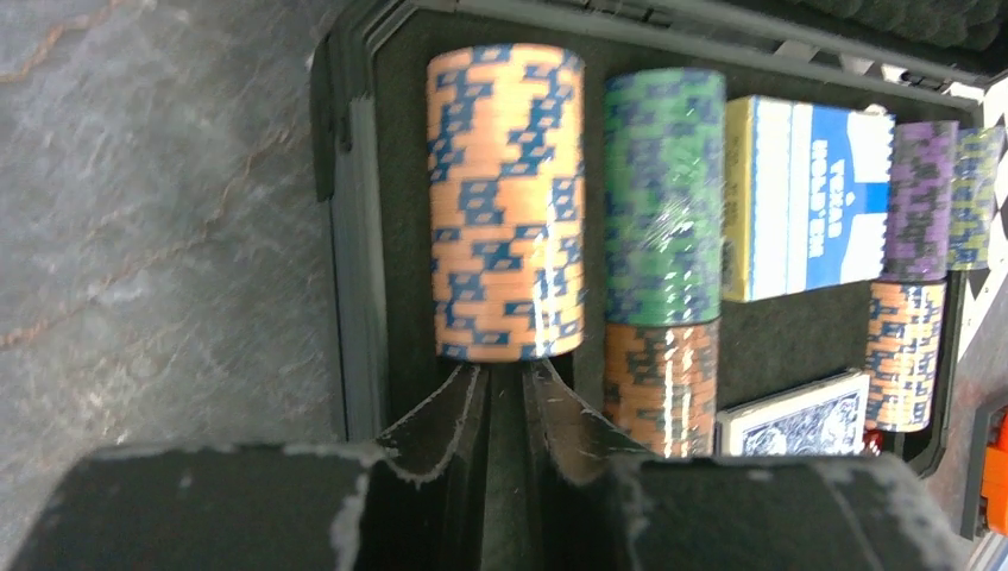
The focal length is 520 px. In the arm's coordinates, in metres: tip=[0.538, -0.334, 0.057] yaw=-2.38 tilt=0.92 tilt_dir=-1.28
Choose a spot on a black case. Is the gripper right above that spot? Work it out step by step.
Black case: pixel (628, 36)
Going straight down, the gripper lands at: (451, 331)
Offset right in the image ≈ 0.028 m
Offset up in the image ≈ 0.087 m
Image right, in the arm's axes = (cos(yaw), sin(yaw)) = (cos(-2.38), sin(-2.38)) = (-0.724, -0.690)
Image up, in the arm's axes = (-sin(yaw), cos(yaw)) = (0.690, -0.724)
Move = offset right × image right + offset up × image up = 0.028 × (-0.724, -0.690) + 0.087 × (0.690, -0.724) = (0.040, -0.082) m
New position = tip + move = (0.538, -0.334) + (0.040, -0.082) = (0.578, -0.416) m
Distance to move = √(0.040² + (-0.082)²) = 0.091 m
Lined up (within 0.02 m)? 0.091 ≥ 0.02, so no
